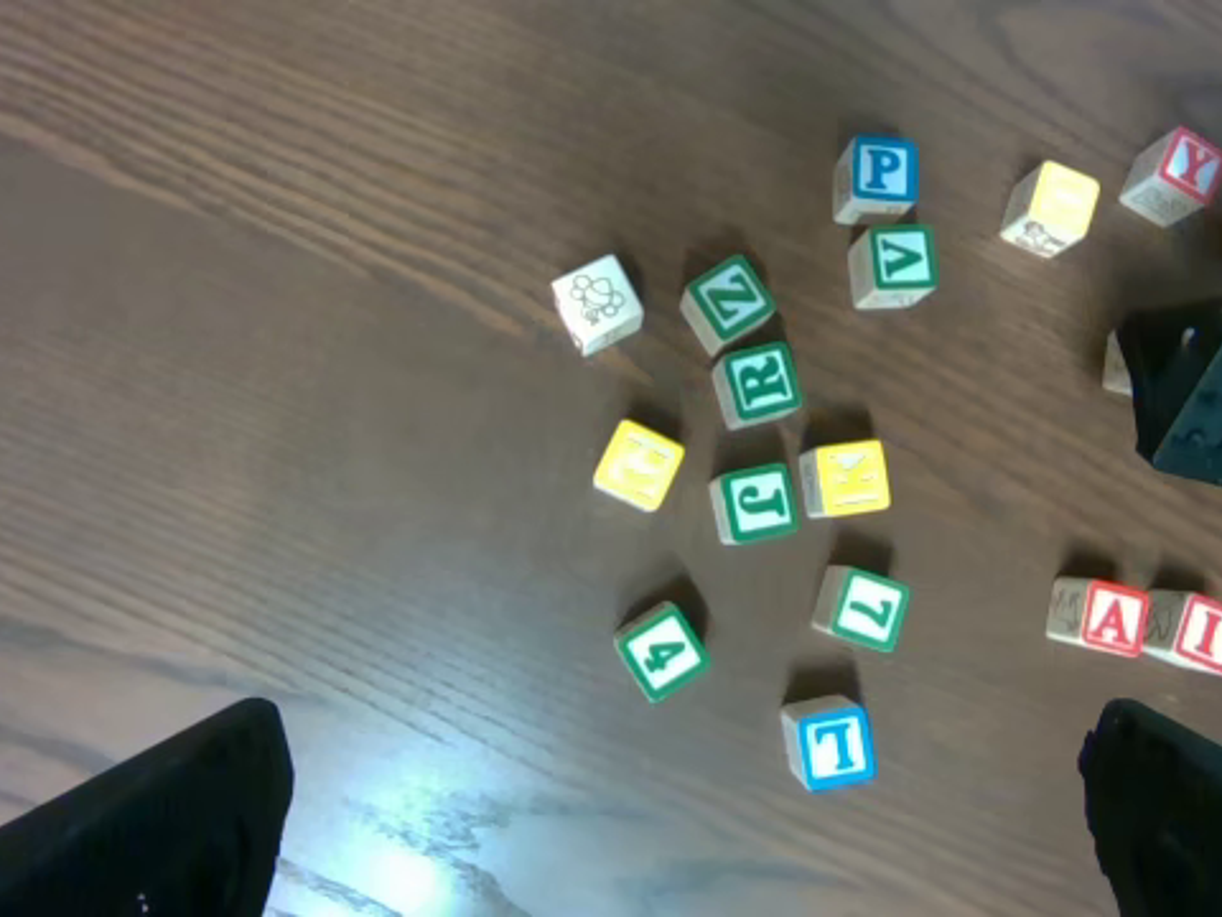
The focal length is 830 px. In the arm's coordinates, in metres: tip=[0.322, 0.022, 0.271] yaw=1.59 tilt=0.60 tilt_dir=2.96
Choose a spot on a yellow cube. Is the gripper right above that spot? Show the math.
Yellow cube: at (642, 457)
Going straight down, the gripper lands at: (590, 613)
Offset right in the picture: about 0.019 m
Offset up in the picture: about 0.068 m
Picture right, in the arm's axes = (cos(yaw), sin(yaw)) = (cos(1.59), sin(1.59)) = (-0.019, 1.000)
Picture up, in the arm's axes = (-sin(yaw), cos(yaw)) = (-1.000, -0.019)
Move = offset right * picture right + offset up * picture up = 0.019 * (-0.019, 1.000) + 0.068 * (-1.000, -0.019) = (-0.068, 0.018) m
Goal = tip + move = (0.322, 0.022) + (-0.068, 0.018) = (0.254, 0.040) m
Distance to move = sqrt((-0.068)^2 + 0.018^2) = 0.070 m
Lined up (within 0.02 m)? 0.070 >= 0.02, so no
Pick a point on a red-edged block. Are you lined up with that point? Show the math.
Red-edged block: at (1197, 627)
Going straight down, the gripper lands at: (590, 613)
Offset right in the picture: about 0.272 m
Offset up in the picture: about -0.004 m
Picture right, in the arm's axes = (cos(yaw), sin(yaw)) = (cos(1.59), sin(1.59)) = (-0.019, 1.000)
Picture up, in the arm's axes = (-sin(yaw), cos(yaw)) = (-1.000, -0.019)
Move = offset right * picture right + offset up * picture up = 0.272 * (-0.019, 1.000) + (-0.004) * (-1.000, -0.019) = (-0.001, 0.272) m
Goal = tip + move = (0.322, 0.022) + (-0.001, 0.272) = (0.321, 0.294) m
Distance to move = sqrt((-0.001)^2 + 0.272^2) = 0.272 m
Lined up (within 0.02 m)? 0.272 >= 0.02, so no
